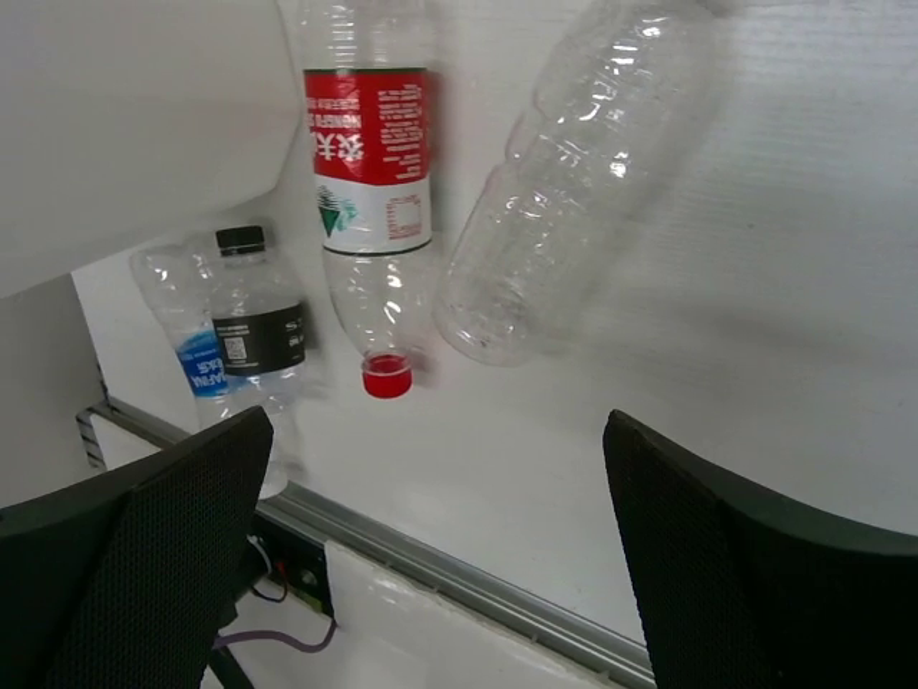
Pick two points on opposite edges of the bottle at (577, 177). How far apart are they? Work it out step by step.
Real size ~ 7.6 cm
Edges: (508, 143), (639, 207)
Size in the image = sqrt((639 - 508)**2 + (207 - 143)**2) = 146 px
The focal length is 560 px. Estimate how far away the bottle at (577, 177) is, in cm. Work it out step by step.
Distance = focal length * real size / size in the image = 560 * 7.6 / 146 = 29.2 cm
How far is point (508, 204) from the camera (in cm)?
31.0
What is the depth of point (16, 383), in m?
0.657
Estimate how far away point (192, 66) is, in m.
0.280
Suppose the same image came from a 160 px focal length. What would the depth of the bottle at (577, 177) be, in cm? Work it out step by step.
Distance = focal length * real size / size in the image = 160 * 7.6 / 146 = 8.3 cm
